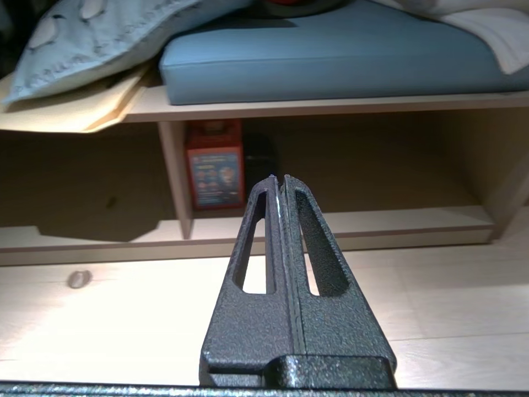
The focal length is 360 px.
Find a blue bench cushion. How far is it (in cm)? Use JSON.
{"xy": [360, 51], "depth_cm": 65.1}
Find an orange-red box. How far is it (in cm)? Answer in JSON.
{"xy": [214, 141], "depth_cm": 88.0}
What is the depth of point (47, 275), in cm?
92.6
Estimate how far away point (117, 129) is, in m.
1.23
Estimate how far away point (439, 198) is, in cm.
98.7
